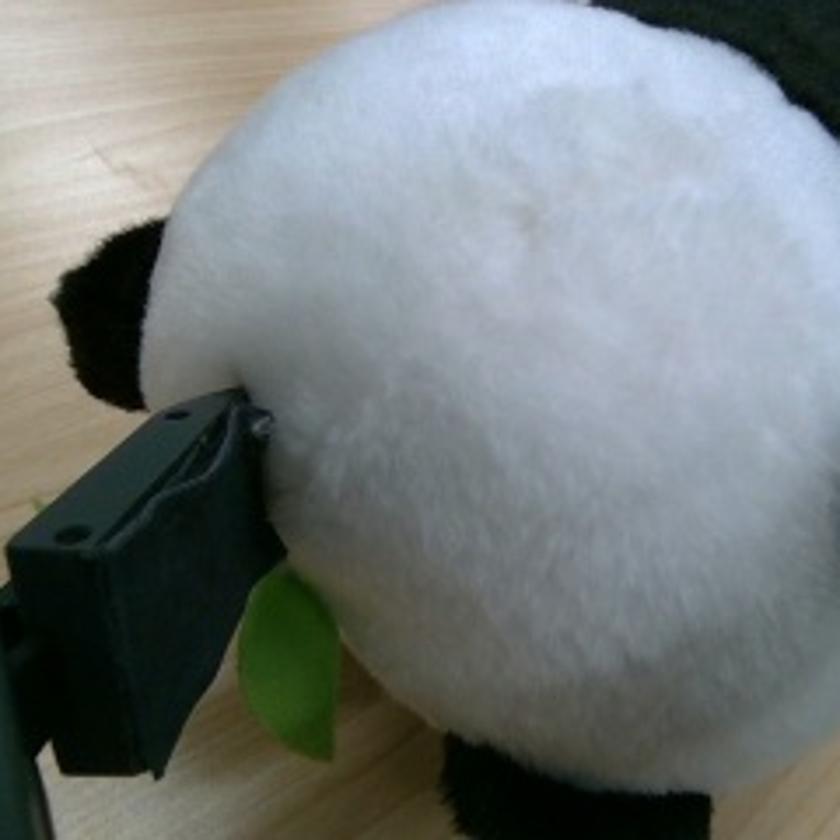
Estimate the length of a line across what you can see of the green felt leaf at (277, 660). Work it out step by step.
True size ≈ 1.6 cm
Edge pixels: (239, 656), (340, 667)
Size in the image = sqrt((340 - 239)^2 + (667 - 656)^2) = 102 px
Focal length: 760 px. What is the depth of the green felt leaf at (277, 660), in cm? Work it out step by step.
Depth = focal length * true size / size in the image = 760 * 1.6 / 102 = 11.9 cm
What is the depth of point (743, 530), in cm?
9.0
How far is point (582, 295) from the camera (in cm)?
8.9
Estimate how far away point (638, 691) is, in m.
0.091
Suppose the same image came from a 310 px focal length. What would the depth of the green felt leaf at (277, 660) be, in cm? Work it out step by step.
Depth = focal length * true size / size in the image = 310 * 1.6 / 102 = 4.9 cm
